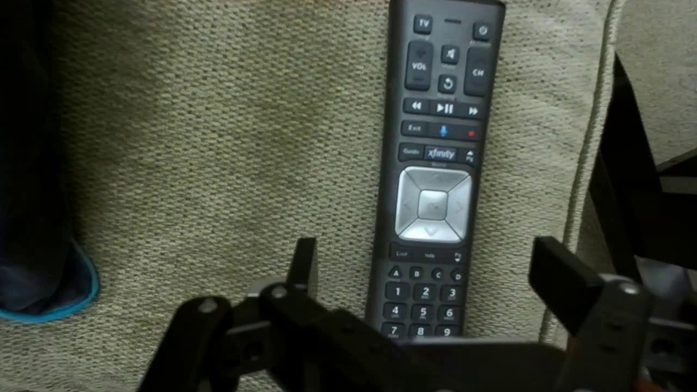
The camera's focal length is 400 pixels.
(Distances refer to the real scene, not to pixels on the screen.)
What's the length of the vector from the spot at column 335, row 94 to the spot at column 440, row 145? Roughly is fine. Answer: My estimate is 6 cm.
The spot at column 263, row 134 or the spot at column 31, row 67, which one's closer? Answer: The spot at column 31, row 67 sits closer.
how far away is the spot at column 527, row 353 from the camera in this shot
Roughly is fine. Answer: Close to 9 cm.
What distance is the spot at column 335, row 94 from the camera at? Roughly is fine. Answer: It's roughly 19 cm from the lens.
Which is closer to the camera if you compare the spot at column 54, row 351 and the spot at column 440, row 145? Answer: Pretty sure it's the spot at column 440, row 145.
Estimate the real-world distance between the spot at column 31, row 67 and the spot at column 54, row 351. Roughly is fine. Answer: Somewhere around 14 cm.
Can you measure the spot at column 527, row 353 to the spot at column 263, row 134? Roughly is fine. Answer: Looks like 15 cm.
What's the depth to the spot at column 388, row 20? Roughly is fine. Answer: Approximately 19 cm.
